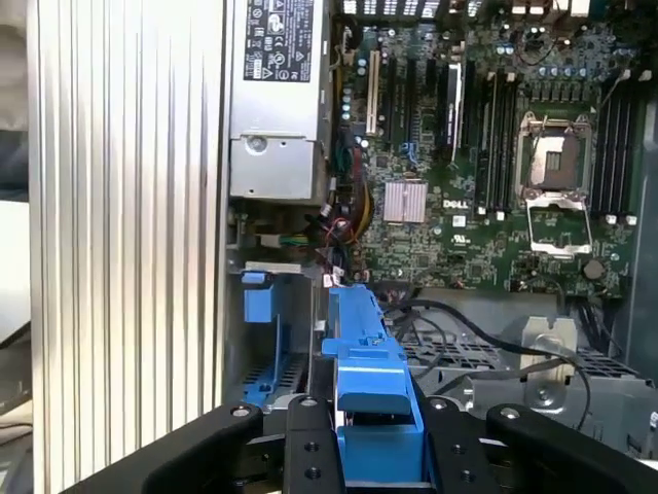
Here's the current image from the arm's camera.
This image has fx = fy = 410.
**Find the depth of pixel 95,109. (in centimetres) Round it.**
48 centimetres

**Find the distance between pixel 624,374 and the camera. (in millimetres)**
387 millimetres

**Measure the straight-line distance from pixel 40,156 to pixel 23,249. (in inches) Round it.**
6 inches

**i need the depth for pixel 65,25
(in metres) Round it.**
0.48 metres

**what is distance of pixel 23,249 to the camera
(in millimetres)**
555 millimetres

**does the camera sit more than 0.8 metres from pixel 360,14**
no

